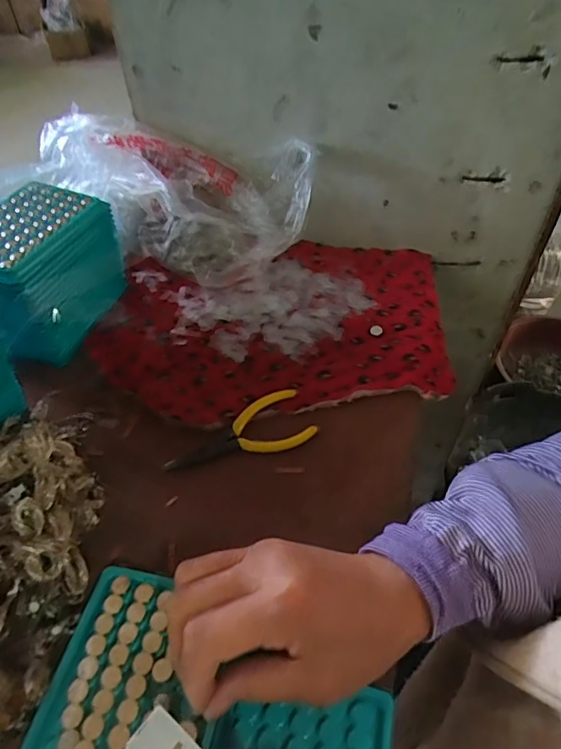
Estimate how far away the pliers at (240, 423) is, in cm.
40.0
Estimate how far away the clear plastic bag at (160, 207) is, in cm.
53.8
